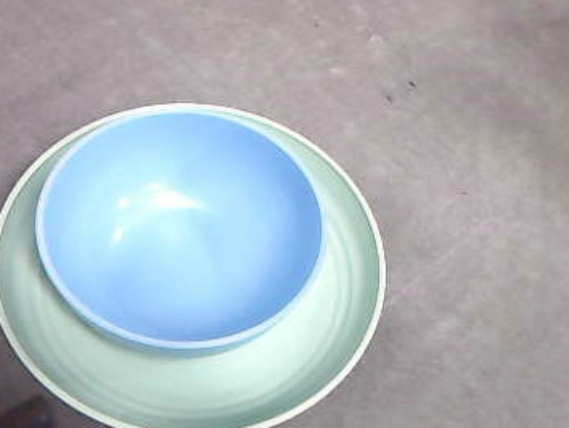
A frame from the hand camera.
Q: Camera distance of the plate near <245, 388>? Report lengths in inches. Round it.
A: 14 in
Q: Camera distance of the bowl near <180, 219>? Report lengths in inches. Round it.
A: 16 in
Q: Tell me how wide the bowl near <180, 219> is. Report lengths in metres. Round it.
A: 0.14 m
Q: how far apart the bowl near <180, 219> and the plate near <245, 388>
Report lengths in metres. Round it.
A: 0.11 m
